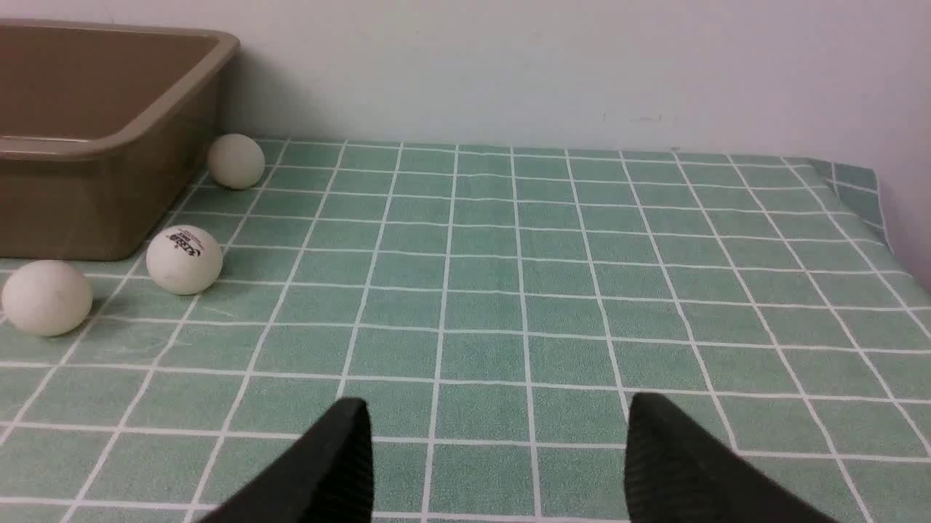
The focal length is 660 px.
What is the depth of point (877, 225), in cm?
55.5
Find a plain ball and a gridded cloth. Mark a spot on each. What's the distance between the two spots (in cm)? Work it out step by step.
Plain ball: pixel (46, 298), depth: about 33.6 cm
Gridded cloth: pixel (480, 285), depth: about 41.0 cm
Difference in the image plane: about 22.0 cm
Depth difference = 41.0 - 33.6 = 7.4 cm
Distance = sqrt(difference in the image plane^2 + depth difference^2) = sqrt(22.0^2 + 7.4^2) = 23.2 cm
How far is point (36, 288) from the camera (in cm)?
33.6
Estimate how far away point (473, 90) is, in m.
0.555
